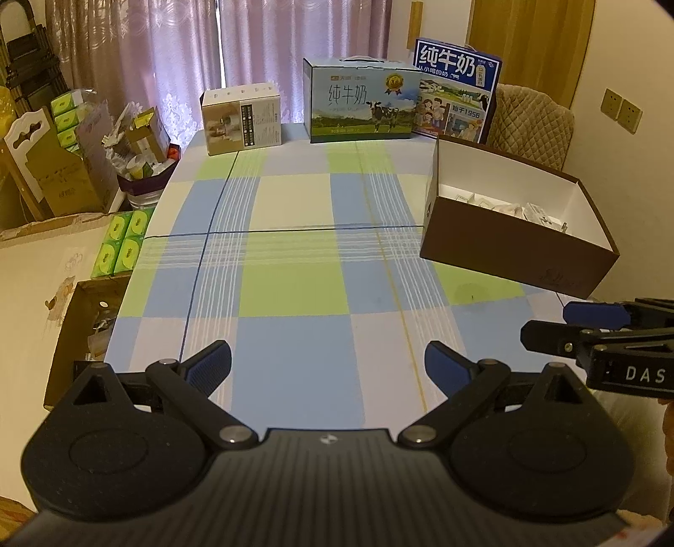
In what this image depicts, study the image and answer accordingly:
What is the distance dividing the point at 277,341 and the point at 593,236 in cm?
58.3

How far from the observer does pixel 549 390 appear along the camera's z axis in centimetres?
7.1

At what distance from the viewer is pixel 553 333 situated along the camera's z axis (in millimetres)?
148

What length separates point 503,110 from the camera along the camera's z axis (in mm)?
763

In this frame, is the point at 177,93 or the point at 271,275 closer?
the point at 271,275

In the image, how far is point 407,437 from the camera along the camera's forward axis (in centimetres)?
5.9

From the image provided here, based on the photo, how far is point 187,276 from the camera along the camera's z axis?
447mm

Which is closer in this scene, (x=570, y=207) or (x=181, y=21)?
(x=570, y=207)

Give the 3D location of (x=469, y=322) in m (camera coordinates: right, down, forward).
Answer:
(0.199, 0.076, 0.408)

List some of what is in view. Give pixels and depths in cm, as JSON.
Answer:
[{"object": "brown cardboard box", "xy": [513, 261], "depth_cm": 43.4}, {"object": "quilted chair", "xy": [532, 126], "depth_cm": 80.0}, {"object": "beige carton", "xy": [242, 118], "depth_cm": 64.3}, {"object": "checked tablecloth", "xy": [295, 274], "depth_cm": 46.0}]

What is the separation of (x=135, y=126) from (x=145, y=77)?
60.4cm

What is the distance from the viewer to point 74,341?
54.2 centimetres

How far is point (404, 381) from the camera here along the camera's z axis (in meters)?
0.349

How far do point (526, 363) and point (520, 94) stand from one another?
32.92 inches

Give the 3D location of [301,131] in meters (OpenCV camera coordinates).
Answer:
(-0.074, -0.370, 0.788)

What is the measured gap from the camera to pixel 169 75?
1273 mm

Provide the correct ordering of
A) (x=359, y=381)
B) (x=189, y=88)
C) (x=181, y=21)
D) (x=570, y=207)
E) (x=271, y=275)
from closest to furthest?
1. (x=359, y=381)
2. (x=271, y=275)
3. (x=570, y=207)
4. (x=181, y=21)
5. (x=189, y=88)

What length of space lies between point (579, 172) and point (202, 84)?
1770mm
